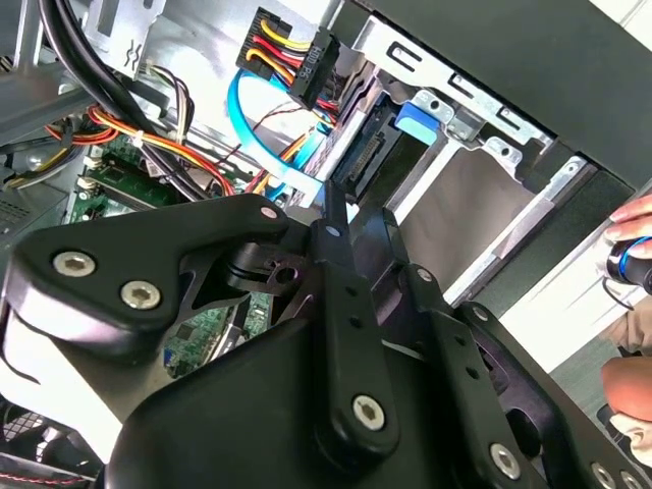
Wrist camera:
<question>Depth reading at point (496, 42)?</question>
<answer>I'd estimate 0.129 m.</answer>
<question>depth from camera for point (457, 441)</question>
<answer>It's roughly 0.070 m from the lens.</answer>
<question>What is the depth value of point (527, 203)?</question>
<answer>0.168 m or so.</answer>
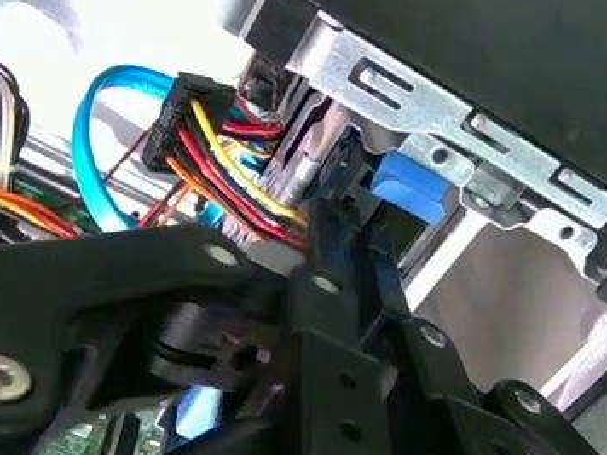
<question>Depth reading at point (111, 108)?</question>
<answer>I'd estimate 0.306 m.</answer>
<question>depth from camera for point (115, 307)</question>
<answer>It's roughly 0.090 m from the lens.</answer>
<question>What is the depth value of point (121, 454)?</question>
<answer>0.319 m or so.</answer>
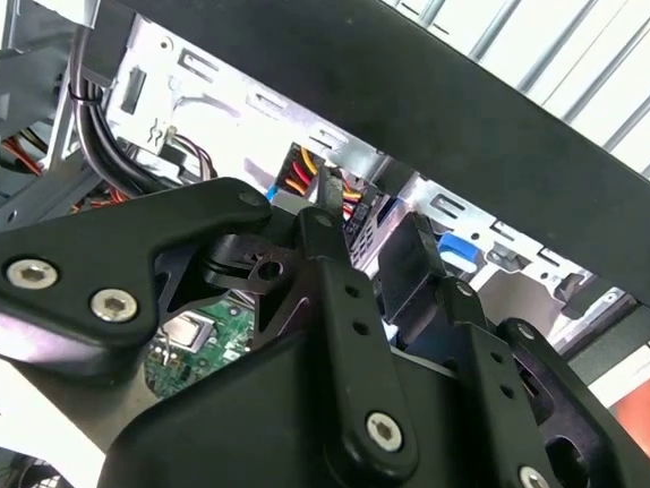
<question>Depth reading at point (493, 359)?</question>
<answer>I'd estimate 0.094 m.</answer>
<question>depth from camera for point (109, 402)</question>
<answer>It's roughly 0.069 m from the lens.</answer>
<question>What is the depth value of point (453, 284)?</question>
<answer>0.128 m or so.</answer>
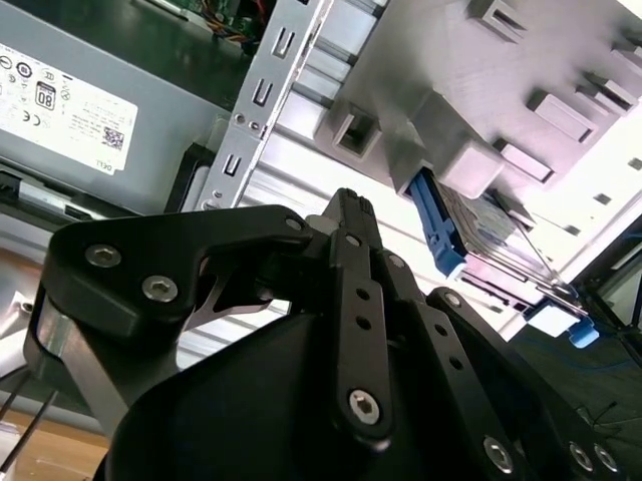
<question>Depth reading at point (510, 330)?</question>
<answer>I'd estimate 0.471 m.</answer>
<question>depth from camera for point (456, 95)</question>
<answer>It's roughly 0.327 m from the lens.</answer>
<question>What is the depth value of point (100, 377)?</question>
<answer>0.070 m or so.</answer>
